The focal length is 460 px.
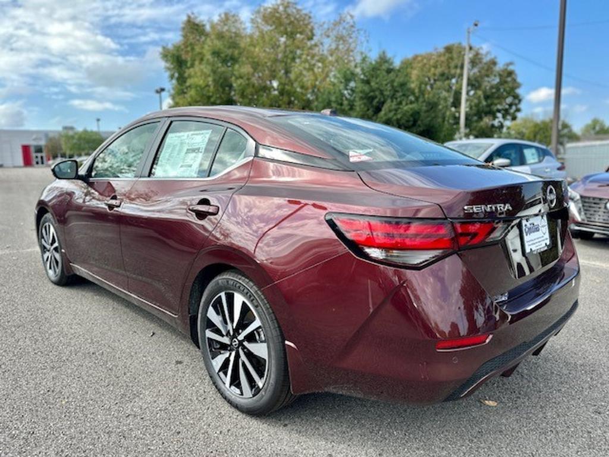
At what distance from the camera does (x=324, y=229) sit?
1.93 meters

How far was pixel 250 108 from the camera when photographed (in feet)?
9.94

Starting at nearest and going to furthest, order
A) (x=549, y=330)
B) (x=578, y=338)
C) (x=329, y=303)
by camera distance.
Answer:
(x=329, y=303), (x=549, y=330), (x=578, y=338)

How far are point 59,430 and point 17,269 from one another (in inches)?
143

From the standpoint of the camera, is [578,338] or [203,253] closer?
[203,253]

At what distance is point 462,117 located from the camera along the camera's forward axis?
26078mm

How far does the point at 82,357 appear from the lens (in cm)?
300

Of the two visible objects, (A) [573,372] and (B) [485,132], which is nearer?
(A) [573,372]

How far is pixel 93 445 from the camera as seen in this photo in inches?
83.9

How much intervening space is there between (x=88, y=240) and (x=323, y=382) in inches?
96.6

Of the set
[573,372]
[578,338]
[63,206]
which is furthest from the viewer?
[63,206]

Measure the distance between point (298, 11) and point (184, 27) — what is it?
411 inches

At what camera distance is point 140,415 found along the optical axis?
2373mm

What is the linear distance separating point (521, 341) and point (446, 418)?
630 millimetres

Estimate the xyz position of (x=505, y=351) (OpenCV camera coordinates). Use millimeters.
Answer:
(860, 526, 1958)

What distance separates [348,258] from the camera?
1858 mm

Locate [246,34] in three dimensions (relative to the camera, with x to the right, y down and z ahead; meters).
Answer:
(-3.61, -12.07, 28.48)

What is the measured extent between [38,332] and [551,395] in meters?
3.49

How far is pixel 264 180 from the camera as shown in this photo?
7.56 ft

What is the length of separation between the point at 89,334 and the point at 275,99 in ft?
78.5

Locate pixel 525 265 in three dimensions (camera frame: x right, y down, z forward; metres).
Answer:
(1.02, 0.17, 2.10)

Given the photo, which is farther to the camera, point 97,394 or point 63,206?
point 63,206

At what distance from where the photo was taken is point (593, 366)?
115 inches
